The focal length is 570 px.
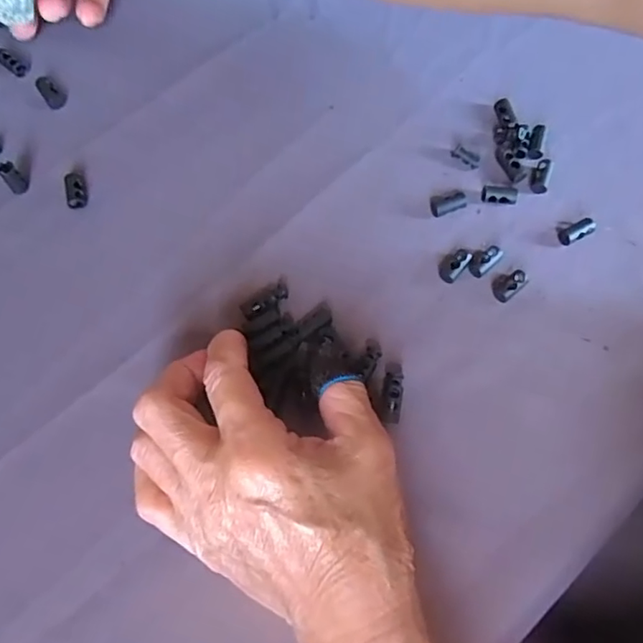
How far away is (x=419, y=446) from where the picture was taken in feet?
0.896

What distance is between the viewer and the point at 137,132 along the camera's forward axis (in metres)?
0.333

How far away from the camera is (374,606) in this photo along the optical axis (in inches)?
8.02

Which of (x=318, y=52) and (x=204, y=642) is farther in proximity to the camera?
(x=318, y=52)

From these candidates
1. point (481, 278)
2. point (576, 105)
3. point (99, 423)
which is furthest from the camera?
point (576, 105)

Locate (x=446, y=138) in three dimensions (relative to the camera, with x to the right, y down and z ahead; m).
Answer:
(0.073, -0.107, 0.335)

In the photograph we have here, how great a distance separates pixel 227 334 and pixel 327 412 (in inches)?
2.23

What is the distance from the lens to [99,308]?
0.295m

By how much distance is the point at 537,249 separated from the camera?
0.313 meters

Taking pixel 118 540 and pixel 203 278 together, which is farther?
pixel 203 278

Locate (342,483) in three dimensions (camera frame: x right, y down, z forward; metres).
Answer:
(0.008, 0.062, 0.216)

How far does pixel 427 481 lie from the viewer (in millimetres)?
268

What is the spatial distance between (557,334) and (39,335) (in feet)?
0.866

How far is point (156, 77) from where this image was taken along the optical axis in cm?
34.8

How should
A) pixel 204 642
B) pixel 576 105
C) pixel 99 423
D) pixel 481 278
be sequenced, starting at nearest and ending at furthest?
pixel 204 642 < pixel 99 423 < pixel 481 278 < pixel 576 105

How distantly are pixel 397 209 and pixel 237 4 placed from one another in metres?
0.177

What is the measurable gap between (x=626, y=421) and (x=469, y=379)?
80 millimetres

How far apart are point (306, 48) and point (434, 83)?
0.083m

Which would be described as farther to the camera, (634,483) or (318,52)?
(318,52)

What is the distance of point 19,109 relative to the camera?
0.334 metres

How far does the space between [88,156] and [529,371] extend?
0.268 m

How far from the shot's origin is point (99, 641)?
243 millimetres

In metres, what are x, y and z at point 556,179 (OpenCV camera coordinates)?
(0.133, -0.080, 0.324)
